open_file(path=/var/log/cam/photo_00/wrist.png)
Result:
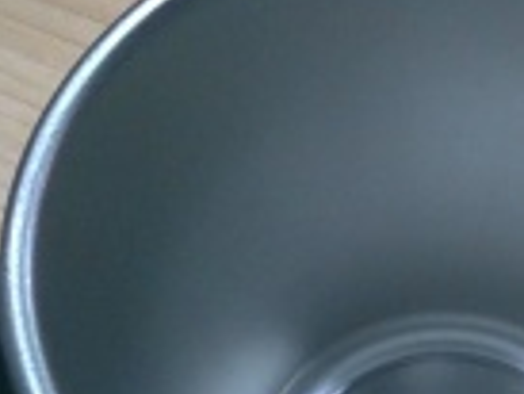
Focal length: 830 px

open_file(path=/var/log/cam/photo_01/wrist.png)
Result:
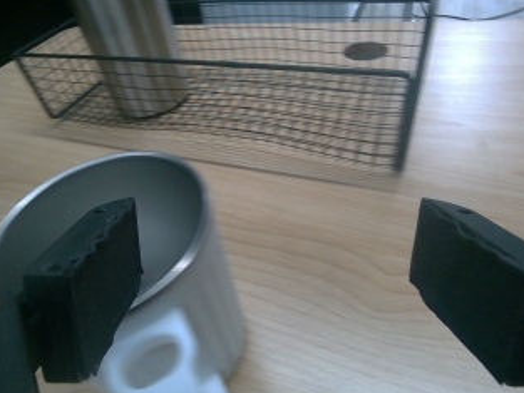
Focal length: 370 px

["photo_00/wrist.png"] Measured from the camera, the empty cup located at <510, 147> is 10.2 cm away.
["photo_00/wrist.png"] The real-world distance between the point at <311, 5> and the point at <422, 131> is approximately 2.2 cm.
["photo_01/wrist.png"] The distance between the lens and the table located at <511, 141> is 28.4 cm.
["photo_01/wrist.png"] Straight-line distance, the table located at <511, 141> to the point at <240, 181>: 20.9 cm.
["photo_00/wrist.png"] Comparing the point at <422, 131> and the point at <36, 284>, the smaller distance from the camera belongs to the point at <36, 284>.
